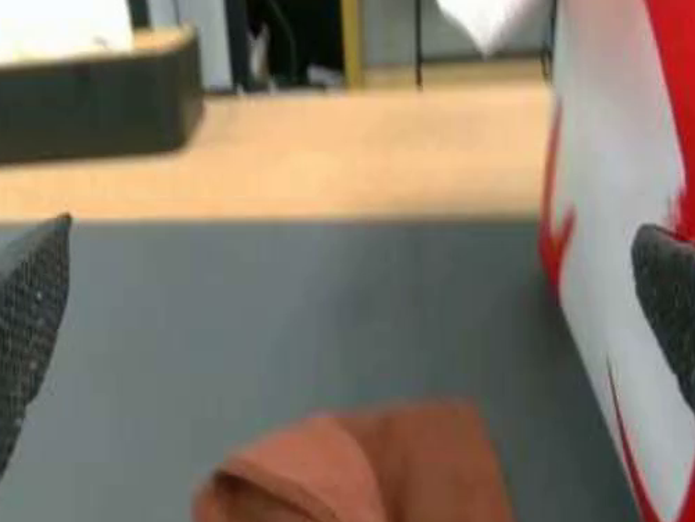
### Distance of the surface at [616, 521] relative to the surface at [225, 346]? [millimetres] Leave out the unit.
224

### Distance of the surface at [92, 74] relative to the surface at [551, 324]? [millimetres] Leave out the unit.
454

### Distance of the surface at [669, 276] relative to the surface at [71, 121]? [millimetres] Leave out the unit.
627

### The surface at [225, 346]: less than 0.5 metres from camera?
Yep

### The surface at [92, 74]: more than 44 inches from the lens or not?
Nope

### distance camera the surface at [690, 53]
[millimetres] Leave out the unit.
221

